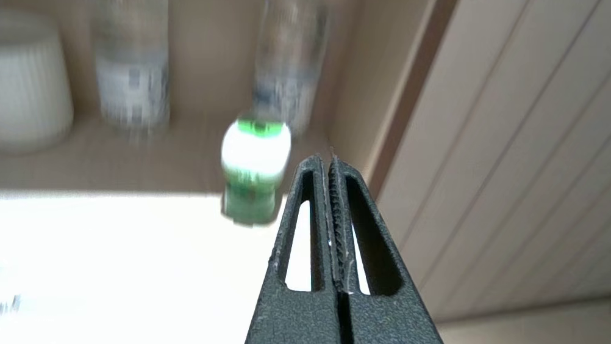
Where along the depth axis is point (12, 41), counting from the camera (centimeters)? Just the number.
35.3
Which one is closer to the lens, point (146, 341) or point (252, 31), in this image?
point (146, 341)
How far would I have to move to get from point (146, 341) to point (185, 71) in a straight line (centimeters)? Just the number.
26.4
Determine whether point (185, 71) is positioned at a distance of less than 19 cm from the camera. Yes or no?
No.
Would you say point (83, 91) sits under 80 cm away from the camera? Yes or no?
Yes.
